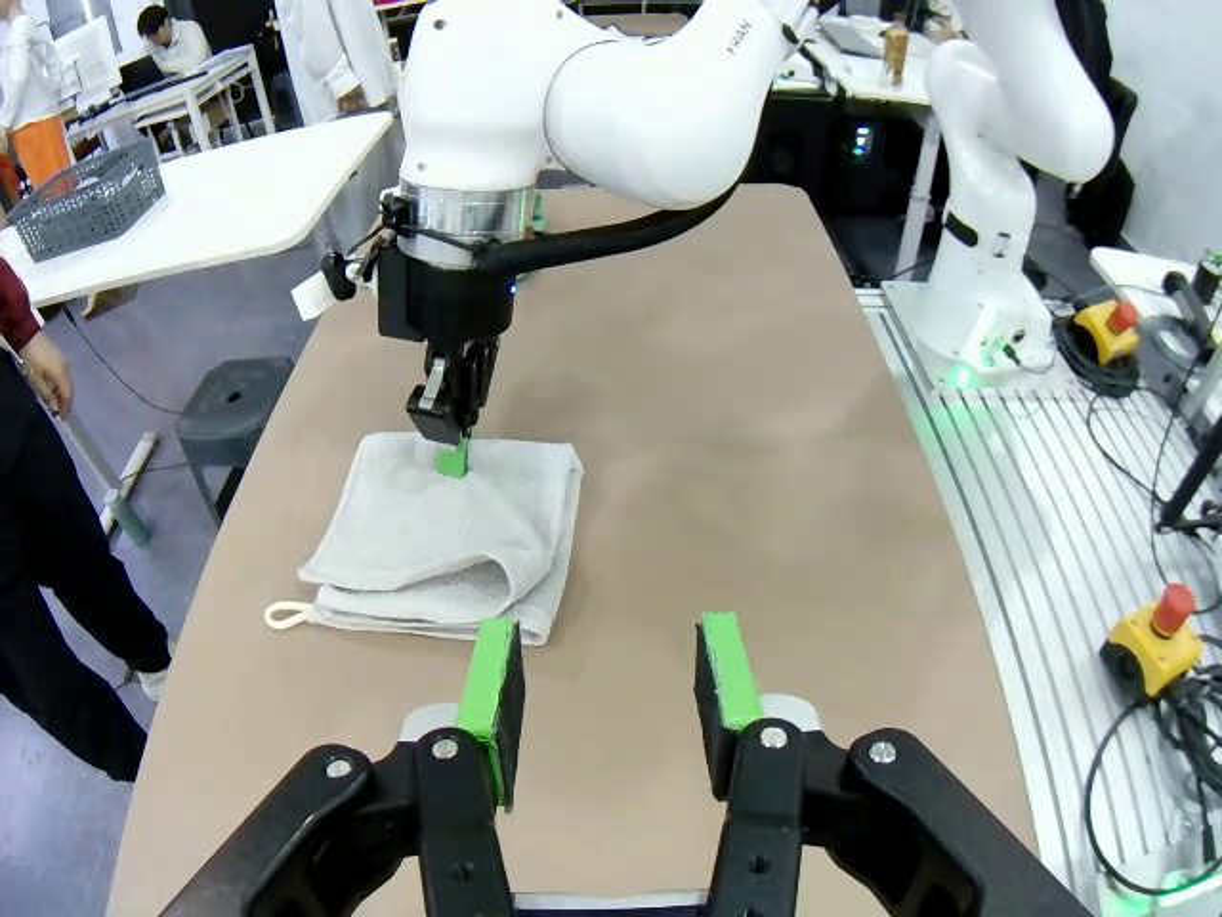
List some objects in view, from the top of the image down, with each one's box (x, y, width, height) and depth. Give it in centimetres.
1. white table: [806, 15, 135, 260]; 167.7 cm
2. computer monitor: [53, 15, 67, 94]; 248.7 cm
3. laptop: [819, 21, 65, 38]; 204.6 cm
4. white table: [74, 46, 201, 105]; 263.7 cm
5. laptop: [120, 55, 82, 46]; 297.0 cm
6. white table: [0, 113, 393, 416]; 104.3 cm
7. gray plastic basket: [10, 141, 154, 121]; 99.8 cm
8. red emergency stop button: [1107, 300, 33, 34]; 77.0 cm
9. dark gray stool: [176, 357, 118, 168]; 134.1 cm
10. white folded towel: [265, 434, 317, 212]; 51.0 cm
11. red emergency stop button: [1151, 585, 44, 51]; 46.2 cm

